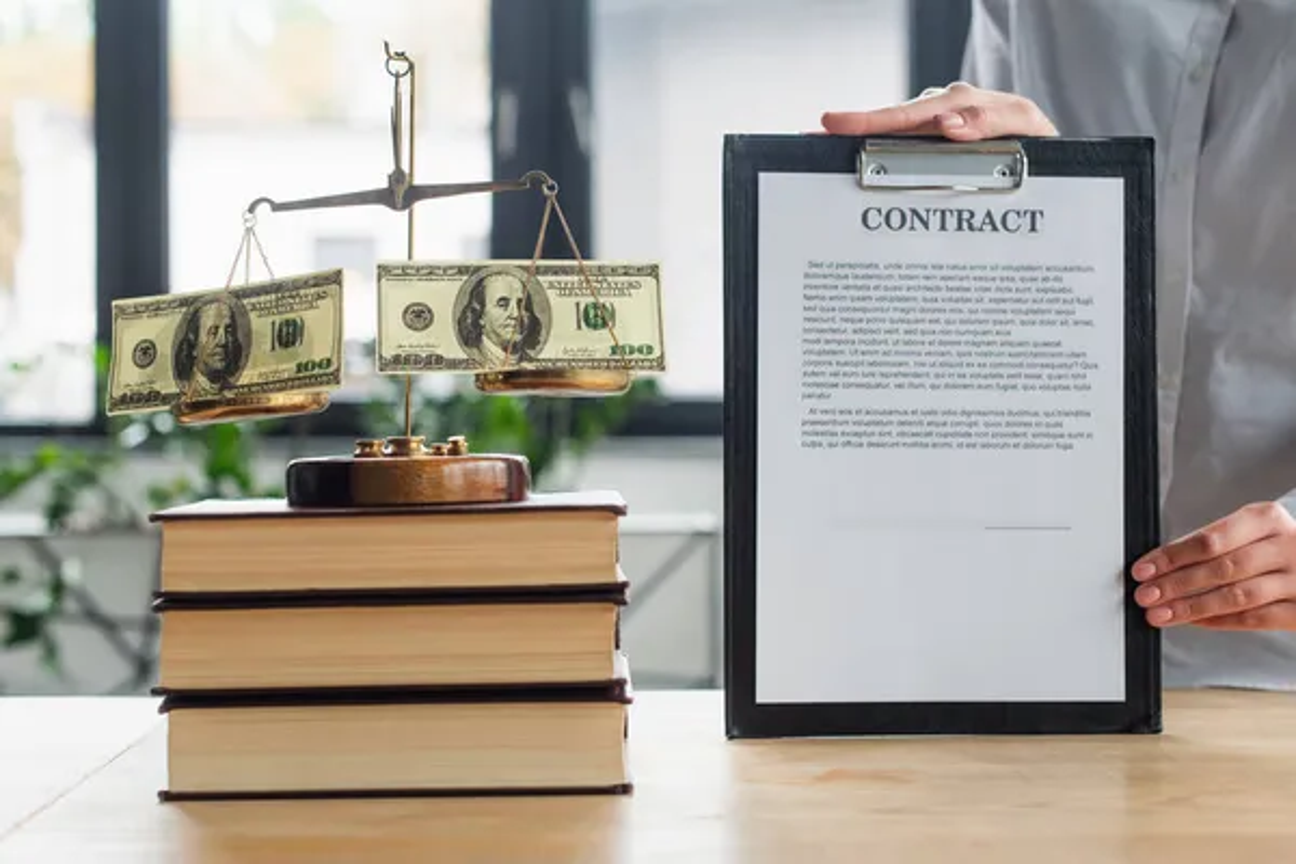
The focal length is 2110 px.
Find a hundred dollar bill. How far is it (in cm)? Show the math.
Location: (519, 316)
Edge pixels: (379, 316), (659, 318)
Span in the image = √((659 - 379)² + (318 - 316)²) = 280 px
Physical span ≈ 15.0 cm
Distance from the camera = focal length · physical span / span in the image = 2110 · 15.0 / 280 = 113.0 cm
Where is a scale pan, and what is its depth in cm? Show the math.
Location: (247, 407)
Edge pixels: (173, 413), (327, 400)
Span in the image = √((327 - 173)² + (413 - 400)²) = 155 px
Physical span ≈ 8.2 cm
Distance from the camera = focal length · physical span / span in the image = 2110 · 8.2 / 155 = 111.6 cm
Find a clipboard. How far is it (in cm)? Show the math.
Location: (875, 489)
Edge pixels: (932, 139), (940, 731)
Span in the image = √((940 - 932)² + (731 - 139)²) = 592 px
Physical span ≈ 34.5 cm
Distance from the camera = focal length · physical span / span in the image = 2110 · 34.5 / 592 = 123.0 cm
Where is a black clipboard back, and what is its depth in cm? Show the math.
Location: (746, 446)
Edge pixels: (927, 139), (932, 731)
Span in the image = √((932 - 927)² + (731 - 139)²) = 592 px
Physical span ≈ 34.6 cm
Distance from the camera = focal length · physical span / span in the image = 2110 · 34.6 / 592 = 123.3 cm
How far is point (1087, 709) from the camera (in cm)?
123.0
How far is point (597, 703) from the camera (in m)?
1.094
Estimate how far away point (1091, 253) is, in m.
1.238
